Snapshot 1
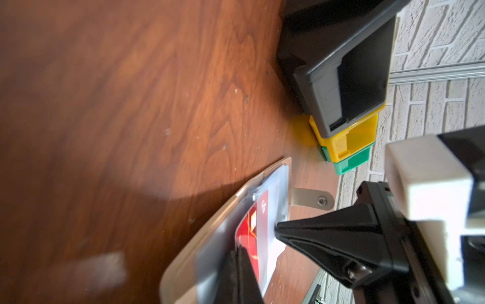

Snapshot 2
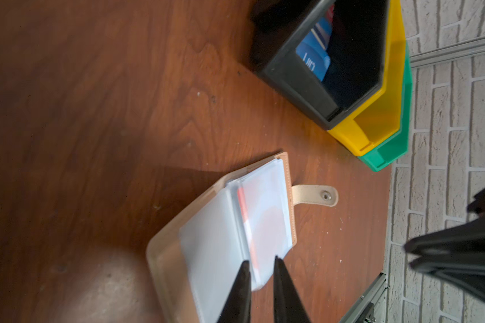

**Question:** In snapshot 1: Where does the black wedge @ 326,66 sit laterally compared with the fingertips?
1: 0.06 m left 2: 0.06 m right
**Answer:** 2

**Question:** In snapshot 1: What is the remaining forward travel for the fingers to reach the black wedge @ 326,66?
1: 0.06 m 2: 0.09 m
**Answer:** 1

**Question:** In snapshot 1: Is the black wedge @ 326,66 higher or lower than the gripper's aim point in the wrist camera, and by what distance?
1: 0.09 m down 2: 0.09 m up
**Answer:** 2

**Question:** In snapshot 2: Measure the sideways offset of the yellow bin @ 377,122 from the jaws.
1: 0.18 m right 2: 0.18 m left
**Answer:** 1

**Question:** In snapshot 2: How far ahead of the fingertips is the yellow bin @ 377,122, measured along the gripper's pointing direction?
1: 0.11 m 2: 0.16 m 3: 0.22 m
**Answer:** 3

